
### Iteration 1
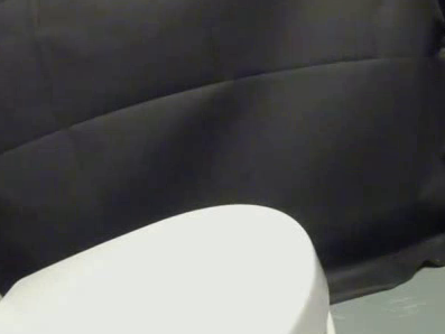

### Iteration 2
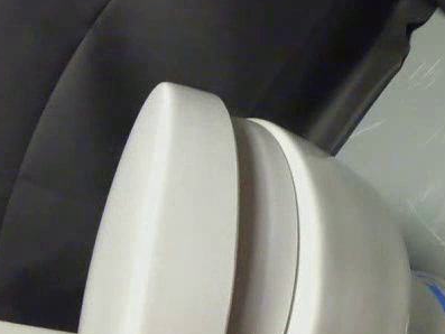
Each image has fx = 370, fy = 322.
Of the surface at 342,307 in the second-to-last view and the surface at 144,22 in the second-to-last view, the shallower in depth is the surface at 144,22 in the second-to-last view.
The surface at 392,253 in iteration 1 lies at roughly 85.5 cm from the camera.
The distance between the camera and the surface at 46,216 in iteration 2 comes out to 71.2 cm.
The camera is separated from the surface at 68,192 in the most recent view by 70.9 cm.
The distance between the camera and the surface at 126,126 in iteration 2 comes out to 70.1 cm.
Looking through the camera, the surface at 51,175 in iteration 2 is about 68.9 cm away.
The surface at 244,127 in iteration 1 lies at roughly 73.7 cm from the camera.
